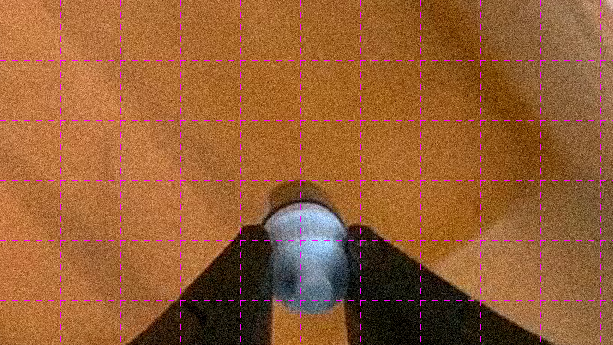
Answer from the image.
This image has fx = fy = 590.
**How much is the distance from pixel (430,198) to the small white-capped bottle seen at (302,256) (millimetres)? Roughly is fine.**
91 mm

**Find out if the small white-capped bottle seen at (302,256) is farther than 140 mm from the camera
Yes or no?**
no

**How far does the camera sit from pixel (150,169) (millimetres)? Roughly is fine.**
172 mm

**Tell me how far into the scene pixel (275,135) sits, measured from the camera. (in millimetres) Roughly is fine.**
174 mm

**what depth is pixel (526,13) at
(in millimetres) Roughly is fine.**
140 mm

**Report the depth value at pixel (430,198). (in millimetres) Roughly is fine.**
185 mm

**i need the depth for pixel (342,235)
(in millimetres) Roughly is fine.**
104 mm

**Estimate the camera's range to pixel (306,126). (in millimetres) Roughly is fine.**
175 mm

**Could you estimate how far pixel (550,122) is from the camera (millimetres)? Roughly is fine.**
165 mm

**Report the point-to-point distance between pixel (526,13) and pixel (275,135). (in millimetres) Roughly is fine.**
74 mm

